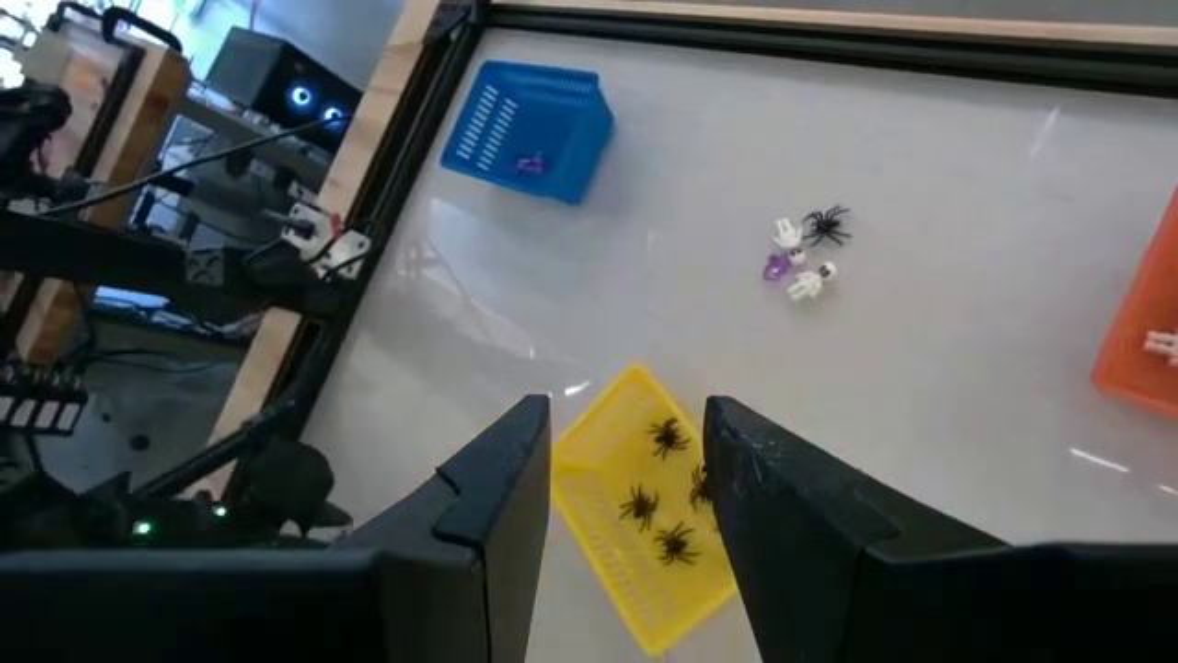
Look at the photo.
**width of the yellow basket at [669, 595] less than 20 cm? Return a boolean.**
True

**is the white skeleton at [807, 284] down or up from the yellow basket at [669, 595] in the frame**
Up

**If the black spider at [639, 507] were slid to the white skeleton, which way would it move in the image, down or up?**
Up

**Does the white skeleton have to shift right or left so it's in the horizontal middle of the photo?**
Left

